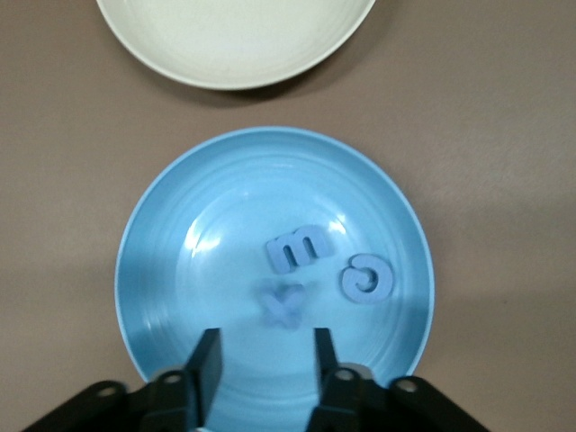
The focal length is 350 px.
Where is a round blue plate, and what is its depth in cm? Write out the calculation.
Pixel: (180, 226)
Edges: (129, 351), (409, 205)
Span in pixels = sqrt((409 - 129)^2 + (351 - 205)^2) = 316 px
Real span ≈ 20.2 cm
Distance = focal length * real span / span in pixels = 350 * 20.2 / 316 = 22.4 cm
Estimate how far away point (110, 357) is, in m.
0.259
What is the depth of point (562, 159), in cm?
23.2
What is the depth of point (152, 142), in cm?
26.0
